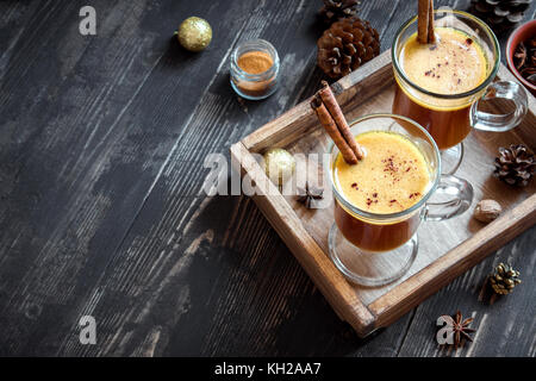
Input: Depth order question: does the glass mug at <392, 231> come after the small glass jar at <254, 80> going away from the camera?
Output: no
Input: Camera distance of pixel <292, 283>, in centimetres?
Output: 85.7 centimetres
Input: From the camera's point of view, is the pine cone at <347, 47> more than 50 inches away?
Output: no
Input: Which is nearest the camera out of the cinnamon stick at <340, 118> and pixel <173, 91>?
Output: the cinnamon stick at <340, 118>
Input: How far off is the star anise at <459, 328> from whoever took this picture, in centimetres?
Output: 83.4 centimetres
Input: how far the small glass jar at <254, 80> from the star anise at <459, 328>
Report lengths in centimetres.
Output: 28.4 centimetres
